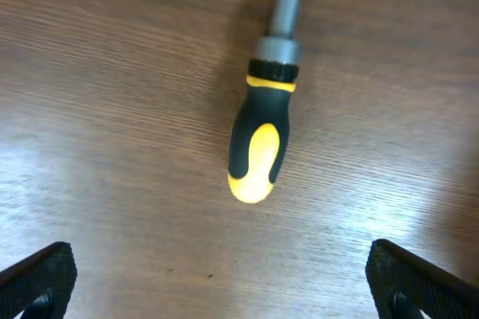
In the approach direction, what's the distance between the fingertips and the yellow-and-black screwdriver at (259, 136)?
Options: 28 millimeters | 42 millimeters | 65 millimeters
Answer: 65 millimeters
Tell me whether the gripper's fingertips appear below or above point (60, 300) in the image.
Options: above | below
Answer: above
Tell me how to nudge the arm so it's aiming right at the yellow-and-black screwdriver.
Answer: Right: 18 millimeters / up: 12 millimeters.
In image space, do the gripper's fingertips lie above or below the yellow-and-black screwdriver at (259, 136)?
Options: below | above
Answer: below
